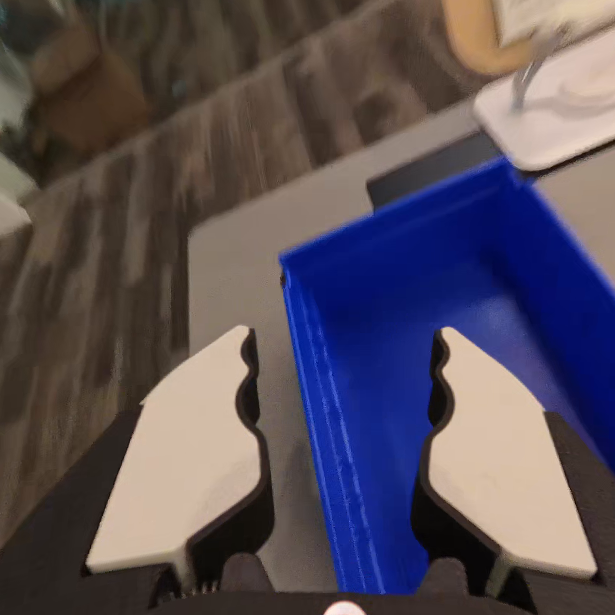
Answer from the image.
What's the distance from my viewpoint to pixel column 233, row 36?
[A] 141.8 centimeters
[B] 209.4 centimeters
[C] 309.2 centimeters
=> [C]
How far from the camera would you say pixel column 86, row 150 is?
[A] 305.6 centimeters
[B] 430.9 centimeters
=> [A]
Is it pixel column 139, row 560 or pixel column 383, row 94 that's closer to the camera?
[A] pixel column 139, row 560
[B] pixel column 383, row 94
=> [A]
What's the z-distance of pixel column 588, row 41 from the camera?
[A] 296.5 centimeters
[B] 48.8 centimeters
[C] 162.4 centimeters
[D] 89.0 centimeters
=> [B]
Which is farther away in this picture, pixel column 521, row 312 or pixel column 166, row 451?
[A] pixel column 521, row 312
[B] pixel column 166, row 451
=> [A]
